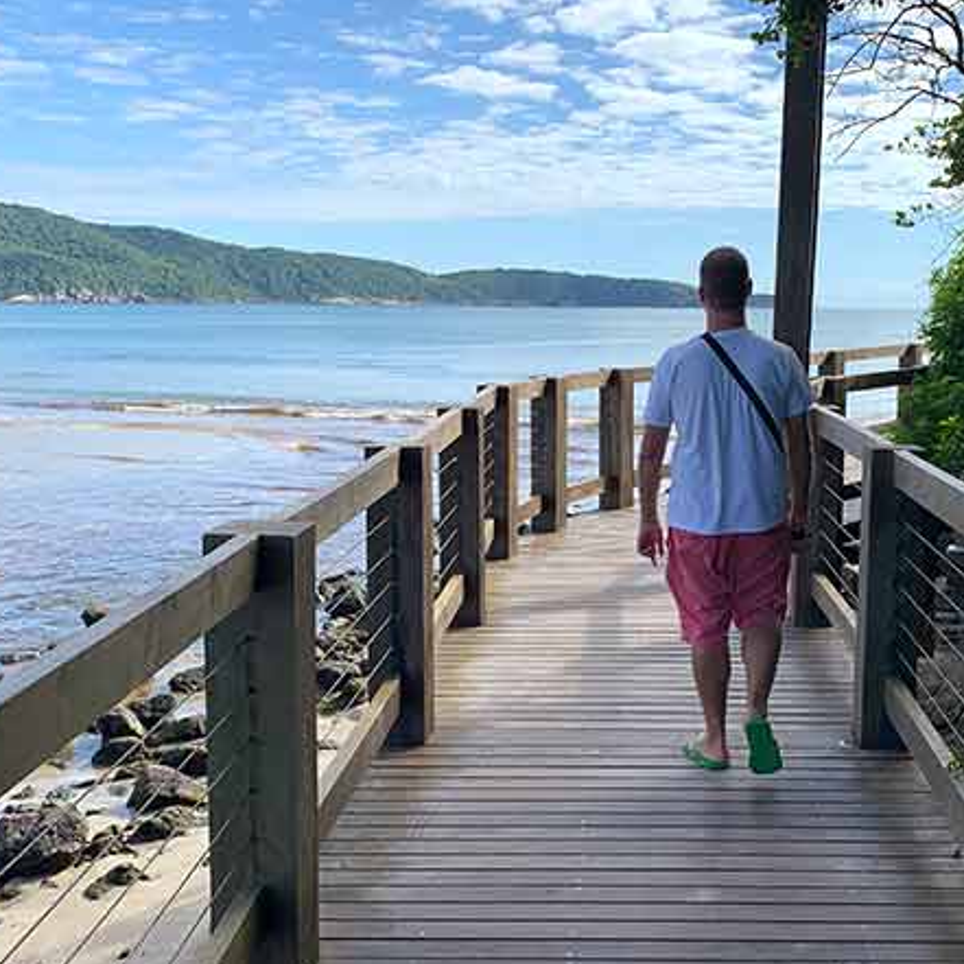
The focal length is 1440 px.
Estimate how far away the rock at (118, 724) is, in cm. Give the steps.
Edge pixels: (91, 731), (145, 729)
Real span ~ 35.7 cm
Span in the image = sqrt((145 - 91)**2 + (731 - 729)**2) = 54 px
Depth = focal length * real span / span in the image = 1440 * 35.7 / 54 = 952.0 cm
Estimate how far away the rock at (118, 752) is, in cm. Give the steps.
Edge pixels: (92, 759), (144, 746)
Real span ~ 35.0 cm
Span in the image = sqrt((144 - 92)**2 + (759 - 746)**2) = 54 px
Depth = focal length * real span / span in the image = 1440 * 35.0 / 54 = 933.3 cm
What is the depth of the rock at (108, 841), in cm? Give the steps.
Edge pixels: (81, 853), (127, 842)
Real span ~ 23.9 cm
Span in the image = sqrt((127 - 81)**2 + (853 - 842)**2) = 47 px
Depth = focal length * real span / span in the image = 1440 * 23.9 / 47 = 732.3 cm
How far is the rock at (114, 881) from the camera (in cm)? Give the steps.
Edge pixels: (83, 895), (145, 871)
Real span ~ 32.0 cm
Span in the image = sqrt((145 - 83)**2 + (895 - 871)**2) = 66 px
Depth = focal length * real span / span in the image = 1440 * 32.0 / 66 = 698.2 cm
